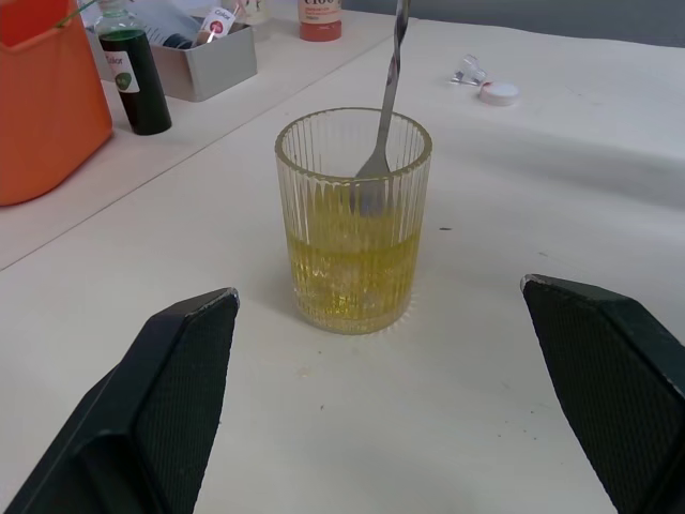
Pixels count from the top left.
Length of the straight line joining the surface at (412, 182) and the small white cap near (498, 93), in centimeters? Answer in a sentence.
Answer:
Measured in 3D, the distance from the surface at (412, 182) to the small white cap near (498, 93) is 30.8 cm.
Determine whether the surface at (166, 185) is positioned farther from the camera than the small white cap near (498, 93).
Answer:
no
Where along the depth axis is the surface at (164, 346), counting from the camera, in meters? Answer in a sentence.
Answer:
Seen from the camera, the surface at (164, 346) lies at a depth of 0.067 m.
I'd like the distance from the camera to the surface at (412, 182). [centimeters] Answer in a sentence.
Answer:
The camera is separated from the surface at (412, 182) by 17.7 cm.
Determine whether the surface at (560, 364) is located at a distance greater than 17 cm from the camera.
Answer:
no
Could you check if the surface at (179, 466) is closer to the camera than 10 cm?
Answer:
yes
